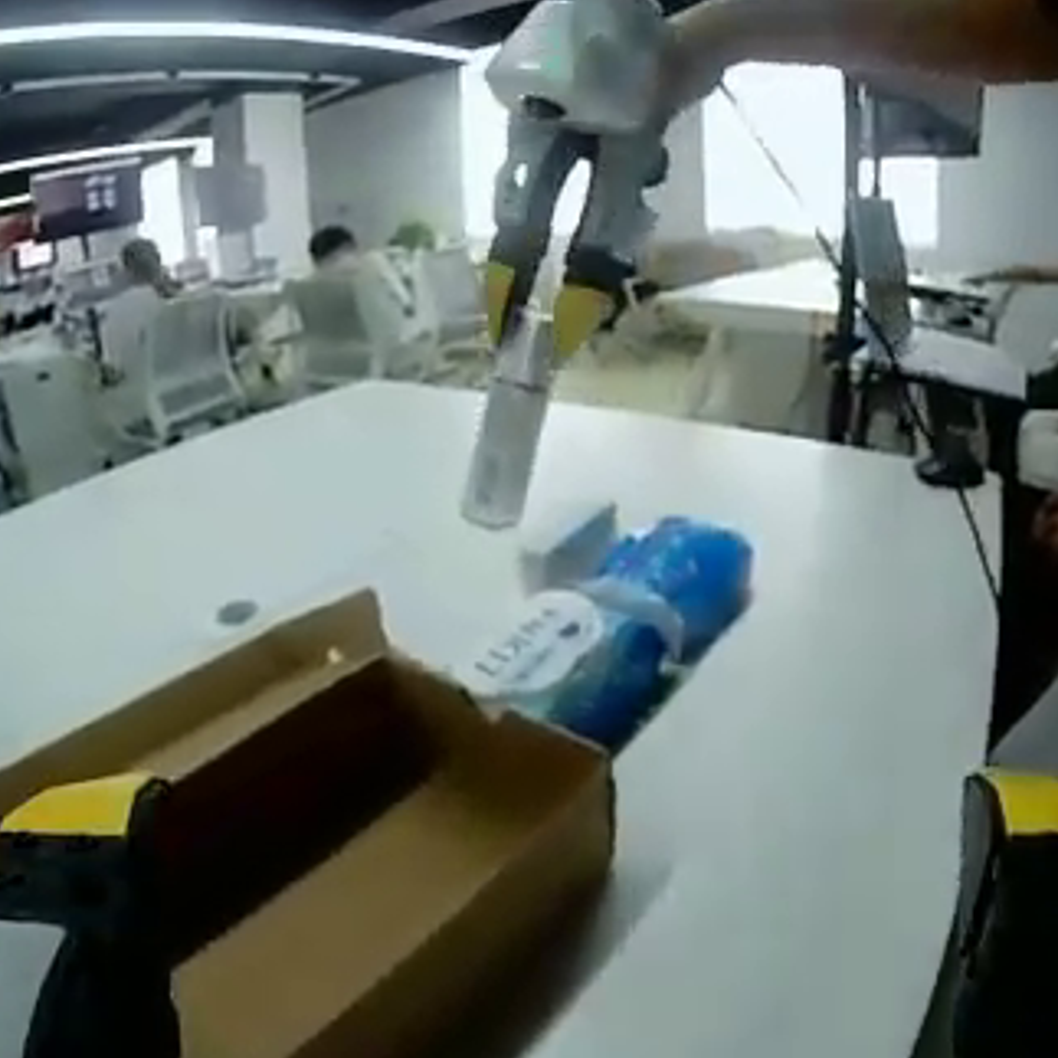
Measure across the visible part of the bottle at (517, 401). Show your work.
True span: about 11.6 cm
Endpoints: (488, 524), (538, 314)
Apparent span = sqrt((538 - 488)^2 + (524 - 314)^2) = 216 px
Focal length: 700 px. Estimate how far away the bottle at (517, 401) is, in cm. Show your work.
Depth = focal length * true span / apparent span = 700 * 11.6 / 216 = 37.6 cm
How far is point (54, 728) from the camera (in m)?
0.412
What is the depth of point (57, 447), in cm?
251.6
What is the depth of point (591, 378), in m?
4.251
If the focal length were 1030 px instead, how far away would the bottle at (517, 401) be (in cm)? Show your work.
Depth = focal length * true span / apparent span = 1030 * 11.6 / 216 = 55.3 cm
